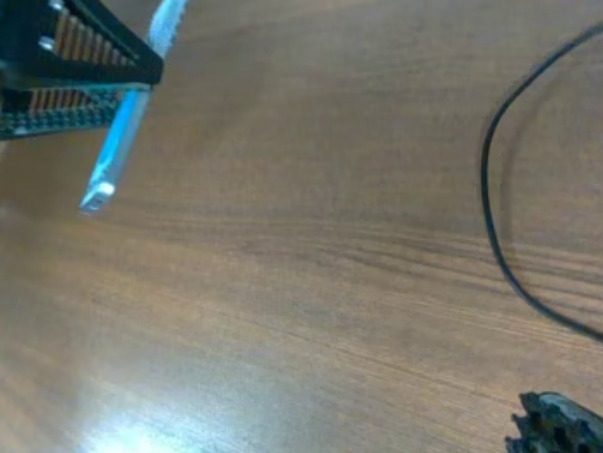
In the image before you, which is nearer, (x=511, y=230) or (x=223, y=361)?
(x=511, y=230)

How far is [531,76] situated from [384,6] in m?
0.182

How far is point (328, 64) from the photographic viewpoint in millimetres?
567

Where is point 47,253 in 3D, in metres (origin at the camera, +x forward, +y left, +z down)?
(0.752, 0.358, 0.037)

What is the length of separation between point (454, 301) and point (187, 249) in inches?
11.55

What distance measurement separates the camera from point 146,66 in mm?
288

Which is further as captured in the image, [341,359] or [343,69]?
[343,69]

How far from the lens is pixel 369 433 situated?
0.407 meters

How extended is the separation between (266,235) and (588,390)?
28.8 cm

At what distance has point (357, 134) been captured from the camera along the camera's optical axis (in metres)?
0.514

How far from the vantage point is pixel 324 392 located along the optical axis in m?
0.437

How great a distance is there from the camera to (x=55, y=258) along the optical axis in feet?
2.404

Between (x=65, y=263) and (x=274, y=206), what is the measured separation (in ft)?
1.126

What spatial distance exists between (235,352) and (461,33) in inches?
13.45

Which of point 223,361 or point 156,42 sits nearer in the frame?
point 156,42

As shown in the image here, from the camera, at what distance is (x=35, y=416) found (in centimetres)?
63.4

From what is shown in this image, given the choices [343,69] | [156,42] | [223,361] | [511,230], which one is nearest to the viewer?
[156,42]

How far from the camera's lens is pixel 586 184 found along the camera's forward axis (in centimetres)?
38.6

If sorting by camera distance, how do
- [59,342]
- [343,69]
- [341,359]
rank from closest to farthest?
[341,359] < [343,69] < [59,342]

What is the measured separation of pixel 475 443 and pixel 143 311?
14.30 inches

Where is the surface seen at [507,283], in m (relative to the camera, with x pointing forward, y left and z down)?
(0.391, -0.138, 0.039)

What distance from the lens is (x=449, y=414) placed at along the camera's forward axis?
1.250 feet

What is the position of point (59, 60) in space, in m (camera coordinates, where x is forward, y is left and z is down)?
(0.251, 0.115, -0.078)
